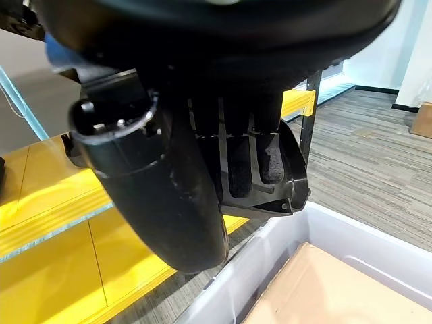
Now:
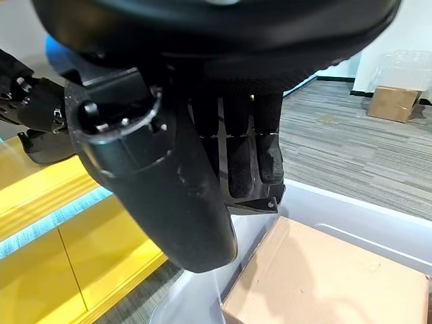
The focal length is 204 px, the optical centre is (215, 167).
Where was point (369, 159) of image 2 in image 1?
[408, 182]
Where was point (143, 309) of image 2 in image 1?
[158, 310]
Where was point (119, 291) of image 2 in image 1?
[138, 292]
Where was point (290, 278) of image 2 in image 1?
[312, 311]
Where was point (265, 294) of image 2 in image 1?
out of view
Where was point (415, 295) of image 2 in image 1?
out of view
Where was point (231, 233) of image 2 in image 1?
on the gripper
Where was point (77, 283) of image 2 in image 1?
[101, 277]
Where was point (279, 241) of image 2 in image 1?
[303, 268]
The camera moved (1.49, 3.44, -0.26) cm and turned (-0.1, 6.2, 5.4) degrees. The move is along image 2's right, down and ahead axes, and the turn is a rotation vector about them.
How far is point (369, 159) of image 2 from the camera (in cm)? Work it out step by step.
Same point in image 1: (408, 182)
Lens distortion: small
Corrected for the turn = (408, 182) rotated by (0.1, -6.2, -5.4) degrees = (370, 165)
Shift in y = 165 - 159 = 6 px, too small to triangulate
Depth ≈ 131.4 cm
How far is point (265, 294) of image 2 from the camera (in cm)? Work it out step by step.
Same point in image 1: out of view, so can't triangulate
Depth ≈ 38.9 cm
